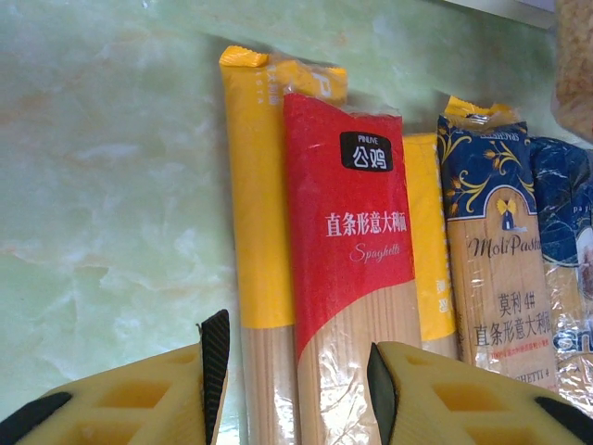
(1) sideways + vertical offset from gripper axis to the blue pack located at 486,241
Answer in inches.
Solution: 4.8 in right; 2.1 in down
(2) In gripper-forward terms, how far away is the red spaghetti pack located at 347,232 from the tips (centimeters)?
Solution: Around 9.2 cm
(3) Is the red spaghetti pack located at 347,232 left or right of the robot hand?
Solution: Right
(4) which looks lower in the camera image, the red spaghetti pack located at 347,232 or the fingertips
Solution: The fingertips
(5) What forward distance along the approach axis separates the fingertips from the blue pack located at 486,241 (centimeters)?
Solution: Around 13.4 cm
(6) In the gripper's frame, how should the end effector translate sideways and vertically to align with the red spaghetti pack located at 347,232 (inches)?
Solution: 0.9 in right; 0.9 in down
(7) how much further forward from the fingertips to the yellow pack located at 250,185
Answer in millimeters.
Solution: Around 112 mm
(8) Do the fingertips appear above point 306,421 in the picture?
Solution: Yes
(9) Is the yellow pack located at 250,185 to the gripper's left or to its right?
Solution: Left
